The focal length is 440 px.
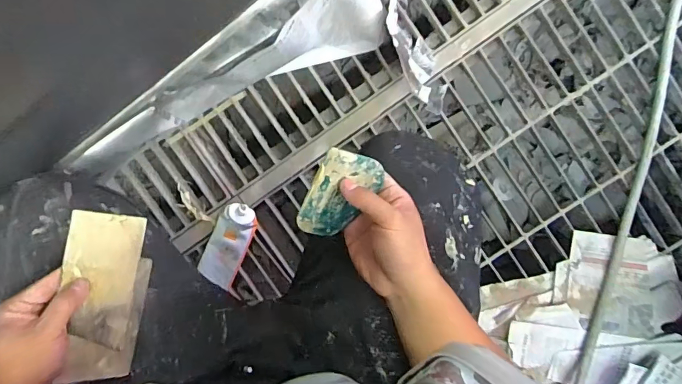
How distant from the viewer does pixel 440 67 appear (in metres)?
0.822

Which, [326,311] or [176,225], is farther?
[176,225]

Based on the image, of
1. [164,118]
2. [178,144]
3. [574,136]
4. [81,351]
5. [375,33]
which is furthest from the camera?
[574,136]

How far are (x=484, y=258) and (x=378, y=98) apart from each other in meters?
0.366

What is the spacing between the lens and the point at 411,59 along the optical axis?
727 millimetres

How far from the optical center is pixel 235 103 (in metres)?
0.848

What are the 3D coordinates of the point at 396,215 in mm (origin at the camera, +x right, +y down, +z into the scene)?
(52, 22, 409)

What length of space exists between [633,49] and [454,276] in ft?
2.190

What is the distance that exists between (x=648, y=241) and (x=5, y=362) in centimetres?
96.4

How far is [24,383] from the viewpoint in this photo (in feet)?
1.354

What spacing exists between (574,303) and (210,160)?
737mm

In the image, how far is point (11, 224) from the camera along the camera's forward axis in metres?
0.503

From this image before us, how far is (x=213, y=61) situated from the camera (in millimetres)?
579

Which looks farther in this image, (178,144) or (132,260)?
(178,144)

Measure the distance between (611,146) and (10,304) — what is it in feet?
3.572

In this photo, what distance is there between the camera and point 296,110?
850 millimetres

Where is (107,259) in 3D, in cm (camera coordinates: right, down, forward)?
(-25.4, 7.3, 47.9)

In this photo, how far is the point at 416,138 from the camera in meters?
0.507

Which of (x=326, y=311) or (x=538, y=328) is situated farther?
(x=538, y=328)

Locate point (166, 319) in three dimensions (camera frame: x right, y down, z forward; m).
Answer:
(-0.208, 0.152, 0.524)

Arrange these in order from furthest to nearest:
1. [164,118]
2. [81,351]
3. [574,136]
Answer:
[574,136], [164,118], [81,351]

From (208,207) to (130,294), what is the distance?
1.283 feet

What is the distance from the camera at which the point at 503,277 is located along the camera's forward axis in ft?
2.757
